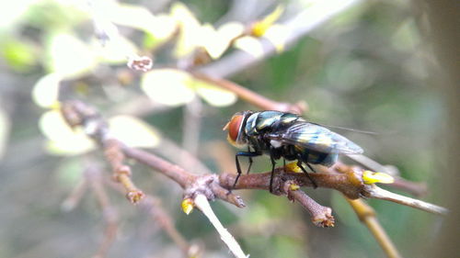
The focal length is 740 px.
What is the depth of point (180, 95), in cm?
6.7
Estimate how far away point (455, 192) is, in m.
0.04
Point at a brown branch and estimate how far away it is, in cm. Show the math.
Pixel: (245, 182)
Endpoints: (71, 124), (441, 212)
Span in pixels = √((441 - 71)² + (212 - 124)²) = 380 px
Real span ≈ 2.4 cm
Distance = focal length · real span / span in pixels = 740 · 2.4 / 380 = 4.7 cm
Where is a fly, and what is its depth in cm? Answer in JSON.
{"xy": [286, 140], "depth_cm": 5.1}
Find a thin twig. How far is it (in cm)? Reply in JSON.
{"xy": [253, 95], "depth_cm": 6.3}
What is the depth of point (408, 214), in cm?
8.2
